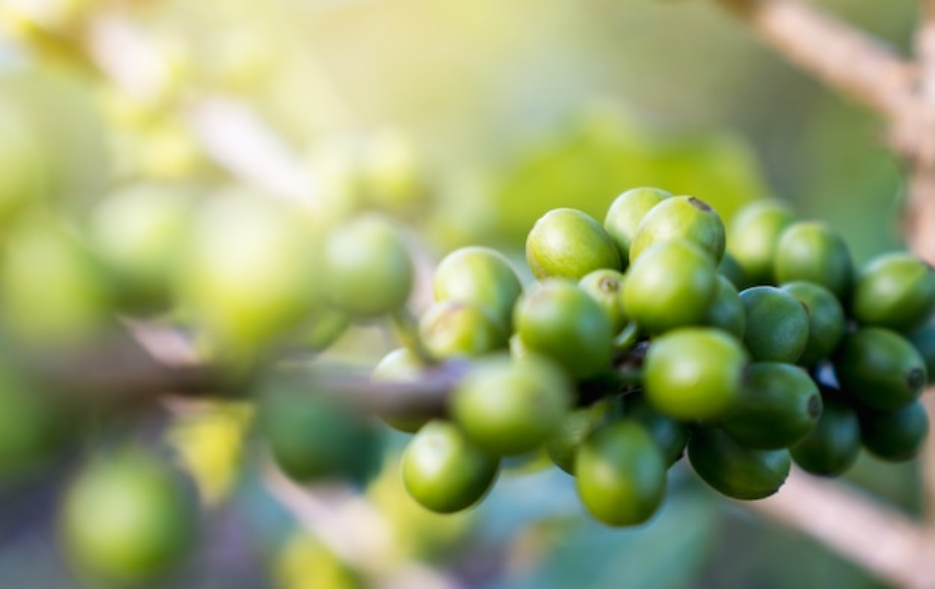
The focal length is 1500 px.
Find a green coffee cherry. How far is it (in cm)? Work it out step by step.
Location: (248, 272)
Edge pixels: (232, 361), (265, 199)
Size in pixels = sqrt((265 - 232)^2 + (361 - 199)^2) = 165 px
Real size: about 1.4 cm
Depth = focal length * real size / size in pixels = 1500 * 1.4 / 165 = 12.7 cm
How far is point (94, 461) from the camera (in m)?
0.138
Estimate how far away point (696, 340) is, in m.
0.159
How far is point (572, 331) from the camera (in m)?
0.157
